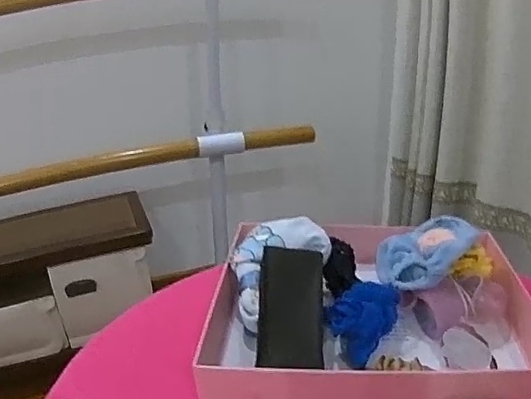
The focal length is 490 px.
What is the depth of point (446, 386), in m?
0.361
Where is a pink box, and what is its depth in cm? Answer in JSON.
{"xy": [226, 390], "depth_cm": 36.8}
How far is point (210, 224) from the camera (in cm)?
177.6
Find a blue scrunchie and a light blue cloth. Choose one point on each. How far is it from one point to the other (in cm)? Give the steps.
Blue scrunchie: at (364, 313), depth: about 42.4 cm
Light blue cloth: at (402, 264), depth: about 46.4 cm
Difference in the image plane: about 6.1 cm
Depth difference = 46.4 - 42.4 = 4.0 cm
Total distance = sqrt(difference in the image plane^2 + depth difference^2) = sqrt(6.1^2 + 4.0^2) = 7.3 cm
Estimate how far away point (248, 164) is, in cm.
175.2
